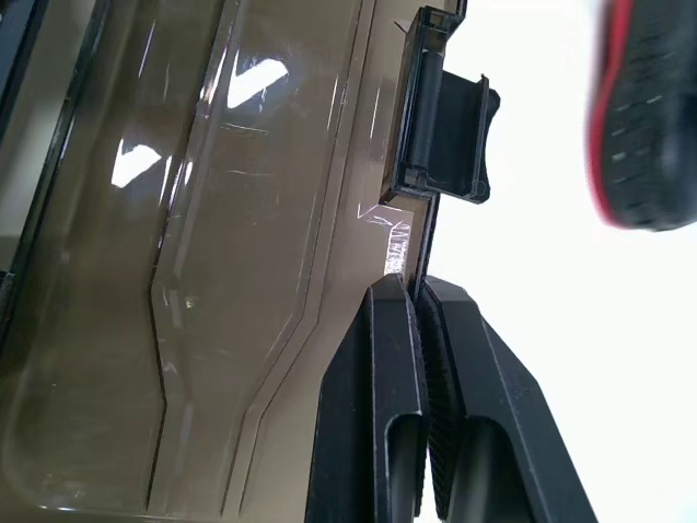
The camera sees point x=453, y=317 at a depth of 7.2 centimeters.
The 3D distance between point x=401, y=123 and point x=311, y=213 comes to 3.3 centimeters.
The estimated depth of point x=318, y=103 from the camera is 11.6 centimeters.
